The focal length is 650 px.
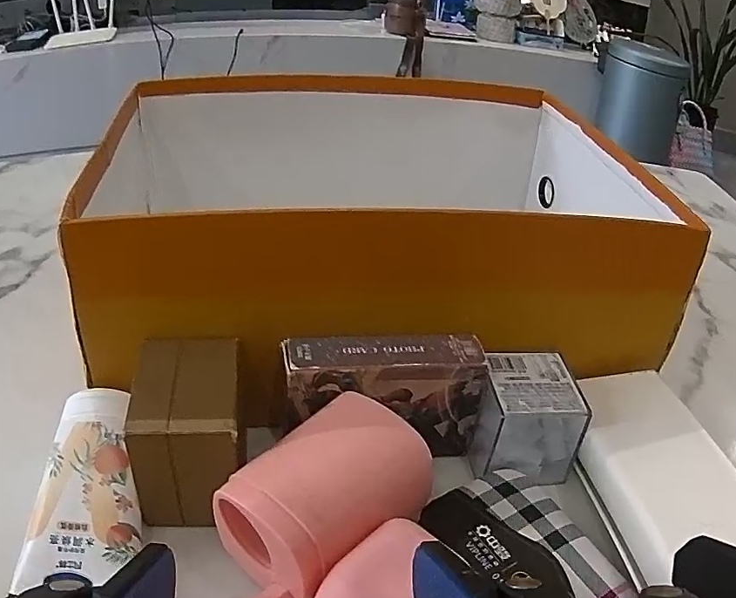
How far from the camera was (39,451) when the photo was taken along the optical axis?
283 millimetres

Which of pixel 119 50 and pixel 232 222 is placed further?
pixel 119 50

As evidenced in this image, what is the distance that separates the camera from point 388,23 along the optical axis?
173.1cm

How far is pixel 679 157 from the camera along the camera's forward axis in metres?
1.81

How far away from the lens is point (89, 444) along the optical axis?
10.16 inches

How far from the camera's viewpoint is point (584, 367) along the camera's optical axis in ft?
1.05

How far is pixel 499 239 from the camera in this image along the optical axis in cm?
27.0

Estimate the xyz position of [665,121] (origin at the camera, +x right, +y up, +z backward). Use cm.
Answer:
(83.9, 51.9, -165.8)

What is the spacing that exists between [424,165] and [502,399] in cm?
24.6

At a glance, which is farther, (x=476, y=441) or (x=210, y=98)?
(x=210, y=98)

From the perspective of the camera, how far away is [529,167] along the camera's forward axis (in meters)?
0.48

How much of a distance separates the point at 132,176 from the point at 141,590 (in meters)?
0.32

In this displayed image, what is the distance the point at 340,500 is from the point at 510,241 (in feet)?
0.42

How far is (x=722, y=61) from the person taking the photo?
185.2 centimetres

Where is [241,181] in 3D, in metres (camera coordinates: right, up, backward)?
(-0.088, 0.085, -0.456)

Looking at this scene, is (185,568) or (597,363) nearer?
(185,568)

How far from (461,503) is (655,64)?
168.3 cm

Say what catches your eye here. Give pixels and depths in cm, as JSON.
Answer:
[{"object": "brown cardboard carton", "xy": [187, 444], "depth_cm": 23.0}, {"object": "open orange cardboard box", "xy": [377, 282], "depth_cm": 27.4}, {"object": "white printed tube", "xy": [82, 494], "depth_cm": 24.1}, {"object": "dark printed photo-card box", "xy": [390, 377], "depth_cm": 27.2}, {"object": "pink cylindrical cap", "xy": [324, 486], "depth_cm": 21.9}, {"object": "small grey patterned box", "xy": [533, 417], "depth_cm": 26.9}]
